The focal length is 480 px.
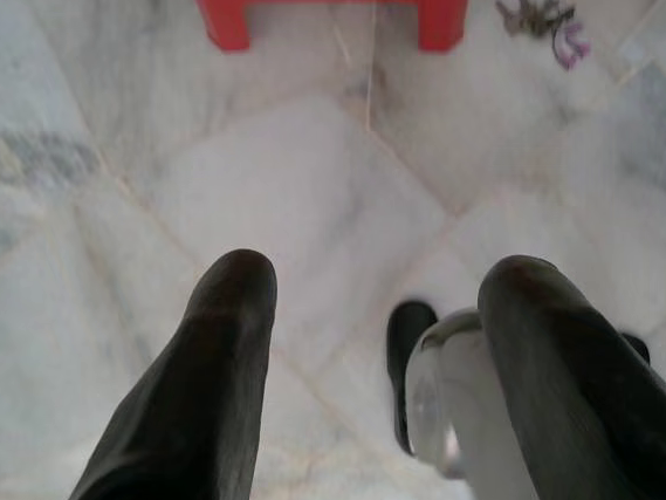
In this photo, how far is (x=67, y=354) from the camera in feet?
2.113

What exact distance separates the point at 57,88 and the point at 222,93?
23.0 centimetres

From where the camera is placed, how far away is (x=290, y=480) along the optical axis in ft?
2.013

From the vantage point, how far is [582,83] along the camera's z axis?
61.8 cm

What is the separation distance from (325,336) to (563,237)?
33.4cm

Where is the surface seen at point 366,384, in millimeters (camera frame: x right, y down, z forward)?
(44, 174, 611)

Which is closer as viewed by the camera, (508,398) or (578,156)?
(508,398)

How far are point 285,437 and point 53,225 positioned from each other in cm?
42.1

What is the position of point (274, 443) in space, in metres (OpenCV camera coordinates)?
(-0.076, 0.252, 0.617)

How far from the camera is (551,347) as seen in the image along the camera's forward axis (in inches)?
2.82

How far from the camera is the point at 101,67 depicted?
66.1 centimetres

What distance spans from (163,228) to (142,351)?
165mm

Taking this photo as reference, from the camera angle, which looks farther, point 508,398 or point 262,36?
point 262,36

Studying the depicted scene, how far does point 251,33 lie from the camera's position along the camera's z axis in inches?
25.45

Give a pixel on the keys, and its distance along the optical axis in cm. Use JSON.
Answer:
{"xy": [541, 13], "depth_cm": 62.5}

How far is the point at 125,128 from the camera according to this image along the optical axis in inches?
25.71

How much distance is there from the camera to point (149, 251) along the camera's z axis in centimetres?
64.1

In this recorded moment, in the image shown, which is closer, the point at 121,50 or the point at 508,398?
the point at 508,398
